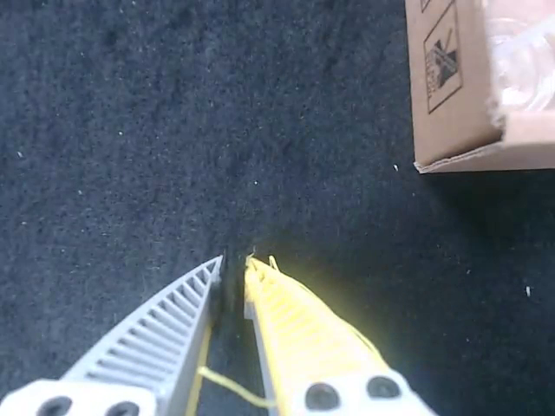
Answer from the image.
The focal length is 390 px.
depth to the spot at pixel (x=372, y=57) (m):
0.131
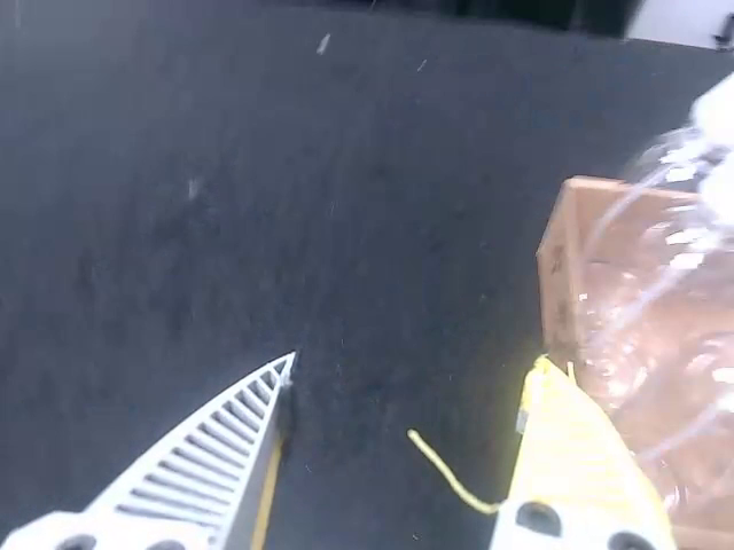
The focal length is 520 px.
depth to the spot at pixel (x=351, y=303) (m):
0.281
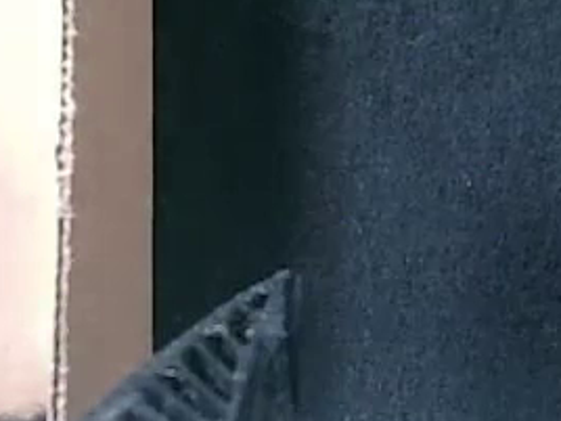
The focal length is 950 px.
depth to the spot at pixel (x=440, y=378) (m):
0.167
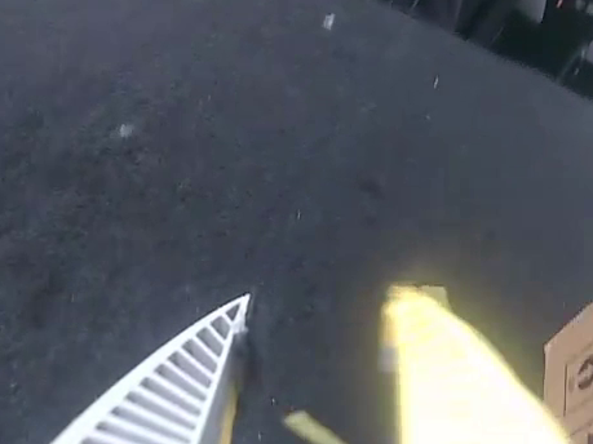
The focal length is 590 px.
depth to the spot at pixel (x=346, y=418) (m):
0.212
